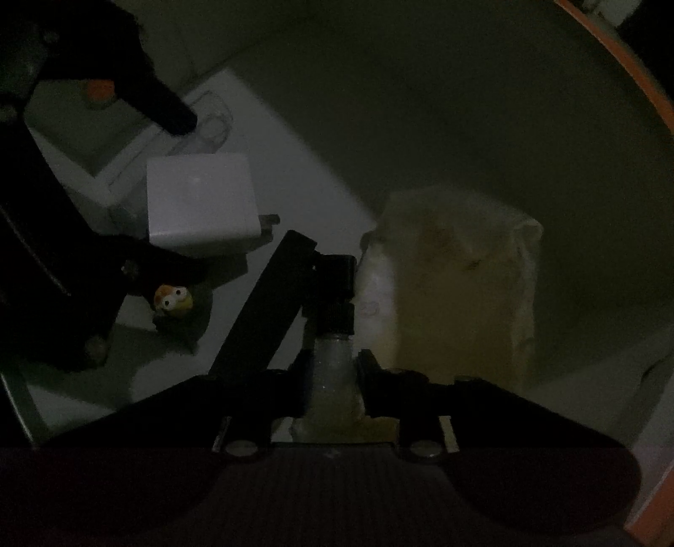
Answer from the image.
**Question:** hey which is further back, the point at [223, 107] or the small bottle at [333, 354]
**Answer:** Farther: the point at [223, 107]

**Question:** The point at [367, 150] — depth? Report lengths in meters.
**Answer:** I'd estimate 0.187 meters.

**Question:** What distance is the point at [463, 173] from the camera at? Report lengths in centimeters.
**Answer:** Maybe 19.3 centimeters.

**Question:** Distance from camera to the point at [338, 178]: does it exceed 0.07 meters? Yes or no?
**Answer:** yes

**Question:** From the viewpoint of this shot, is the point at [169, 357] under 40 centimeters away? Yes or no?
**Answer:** yes

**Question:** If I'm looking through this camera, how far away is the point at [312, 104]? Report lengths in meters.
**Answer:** I'd estimate 0.187 meters.

